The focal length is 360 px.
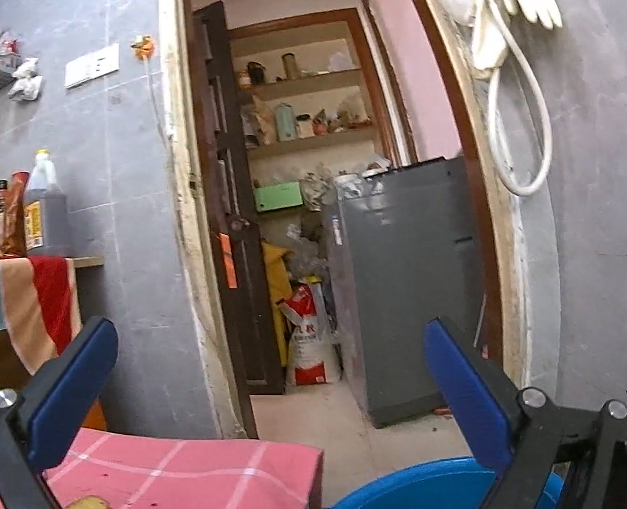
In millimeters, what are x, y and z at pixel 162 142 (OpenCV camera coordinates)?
(-328, -245, 705)

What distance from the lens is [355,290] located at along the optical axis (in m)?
1.080

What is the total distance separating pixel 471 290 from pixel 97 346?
1.169 m

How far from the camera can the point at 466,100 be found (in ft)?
2.442

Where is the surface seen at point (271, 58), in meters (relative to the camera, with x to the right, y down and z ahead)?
(-0.239, -1.219, 1.980)

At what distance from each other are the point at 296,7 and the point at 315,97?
24.33 inches

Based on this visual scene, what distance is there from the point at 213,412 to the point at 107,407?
283 mm

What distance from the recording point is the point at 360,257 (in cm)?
107.6

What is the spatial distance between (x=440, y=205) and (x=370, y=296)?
1.197 feet

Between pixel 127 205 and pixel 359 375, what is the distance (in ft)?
2.985

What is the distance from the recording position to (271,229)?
1.781 metres

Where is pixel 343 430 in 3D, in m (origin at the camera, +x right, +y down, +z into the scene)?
(0.123, 0.628, 1.163)

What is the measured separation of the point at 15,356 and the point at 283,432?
0.997 metres

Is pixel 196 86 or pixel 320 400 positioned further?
pixel 320 400

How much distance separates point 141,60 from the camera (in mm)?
692

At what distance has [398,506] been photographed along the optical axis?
336 mm

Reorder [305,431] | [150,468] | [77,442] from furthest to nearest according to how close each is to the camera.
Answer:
[305,431] > [77,442] > [150,468]

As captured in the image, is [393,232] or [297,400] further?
[297,400]

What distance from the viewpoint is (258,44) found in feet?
6.367

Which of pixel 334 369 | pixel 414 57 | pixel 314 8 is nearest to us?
pixel 414 57

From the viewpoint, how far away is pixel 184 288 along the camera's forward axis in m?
0.720

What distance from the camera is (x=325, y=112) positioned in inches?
77.92

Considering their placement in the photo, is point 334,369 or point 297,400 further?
point 334,369
